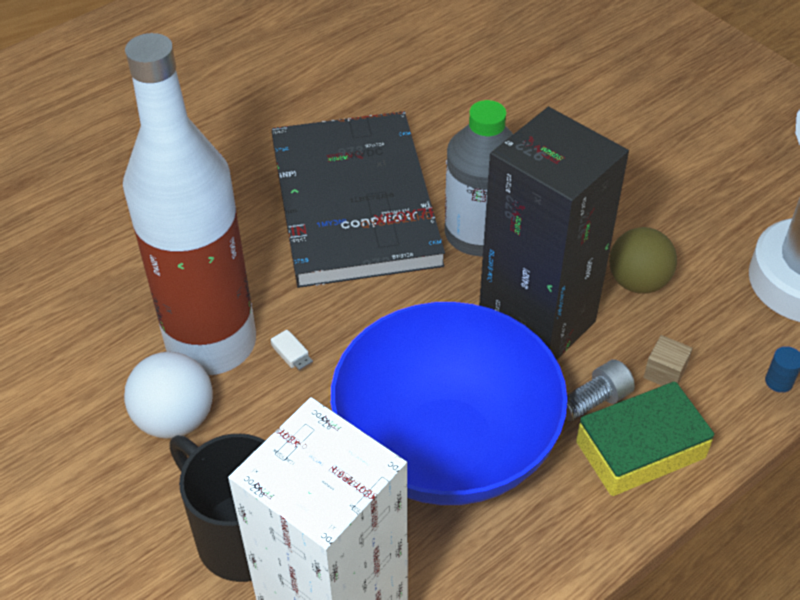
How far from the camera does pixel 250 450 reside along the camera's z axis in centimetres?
82.0

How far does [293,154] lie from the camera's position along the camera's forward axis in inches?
42.81

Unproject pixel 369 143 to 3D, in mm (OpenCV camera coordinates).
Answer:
(-29, -149, 1096)

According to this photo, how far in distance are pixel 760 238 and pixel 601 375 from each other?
0.677 ft

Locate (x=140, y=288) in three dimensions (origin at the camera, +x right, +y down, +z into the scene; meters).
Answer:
(-0.226, -0.010, 1.005)

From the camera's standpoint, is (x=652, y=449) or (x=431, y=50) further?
(x=431, y=50)

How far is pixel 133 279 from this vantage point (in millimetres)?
1012

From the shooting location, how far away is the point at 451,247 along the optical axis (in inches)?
40.70

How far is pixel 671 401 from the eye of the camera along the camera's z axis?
2.896ft

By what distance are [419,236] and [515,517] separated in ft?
0.915

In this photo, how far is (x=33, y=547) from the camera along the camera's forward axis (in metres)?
0.844

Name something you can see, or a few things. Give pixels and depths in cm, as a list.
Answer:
- plug [291, 351]: 94.7 cm
- bolt [600, 389]: 90.4 cm

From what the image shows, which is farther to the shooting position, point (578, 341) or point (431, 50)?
point (431, 50)

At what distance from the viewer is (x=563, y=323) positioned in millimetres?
915

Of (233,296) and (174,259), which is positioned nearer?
(174,259)

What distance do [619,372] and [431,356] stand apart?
0.489ft

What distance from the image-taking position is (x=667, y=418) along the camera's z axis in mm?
873

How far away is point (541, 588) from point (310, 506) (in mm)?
270
